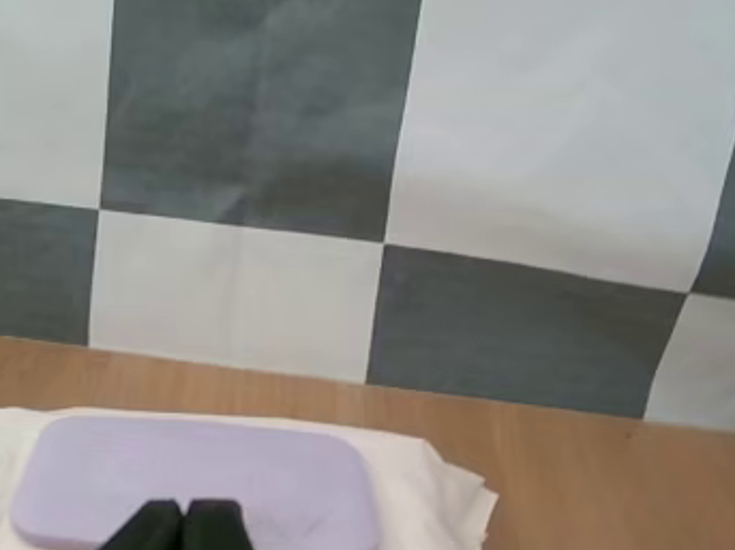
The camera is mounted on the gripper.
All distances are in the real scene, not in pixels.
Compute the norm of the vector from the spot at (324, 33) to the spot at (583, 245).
The 3D distance between the spot at (324, 33) and the spot at (583, 245) comes to 17.0 cm.
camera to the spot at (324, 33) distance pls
The photo places the spot at (324, 33) at a depth of 42.1 cm.
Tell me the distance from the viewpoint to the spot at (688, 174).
The distance between the lens and the spot at (688, 174) is 42.0 cm.
